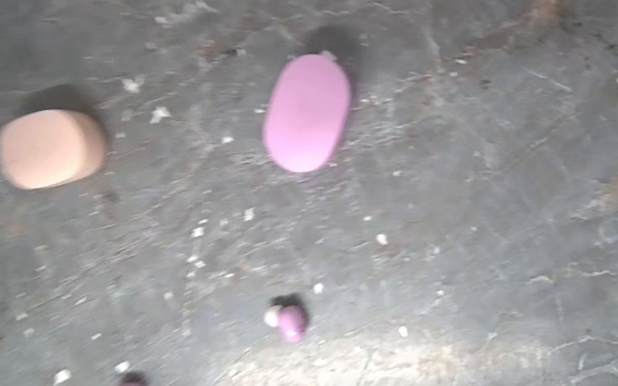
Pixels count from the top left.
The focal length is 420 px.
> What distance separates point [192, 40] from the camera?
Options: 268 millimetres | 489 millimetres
268 millimetres
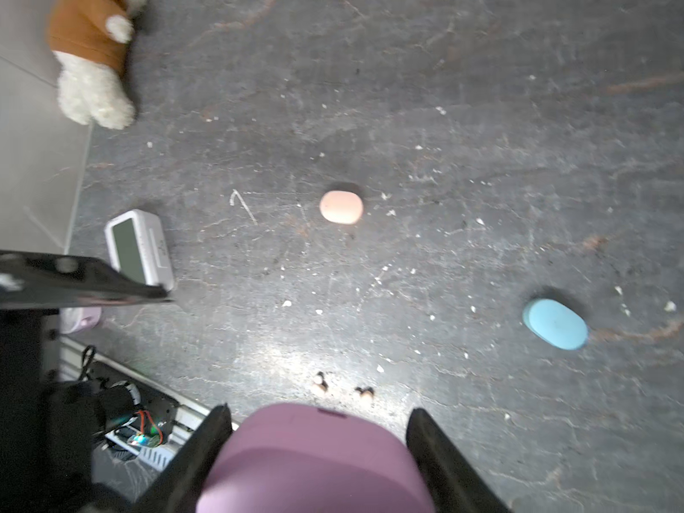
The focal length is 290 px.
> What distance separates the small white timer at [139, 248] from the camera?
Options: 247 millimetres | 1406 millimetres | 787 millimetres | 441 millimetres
441 millimetres
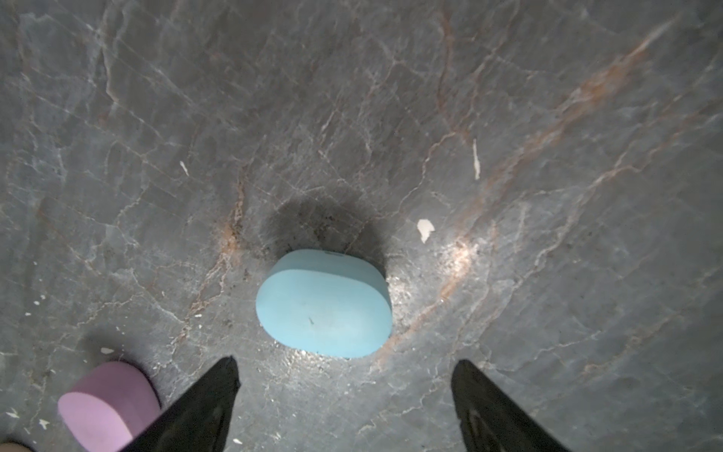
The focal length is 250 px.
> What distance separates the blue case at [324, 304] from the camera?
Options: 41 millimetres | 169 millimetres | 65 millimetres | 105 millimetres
105 millimetres
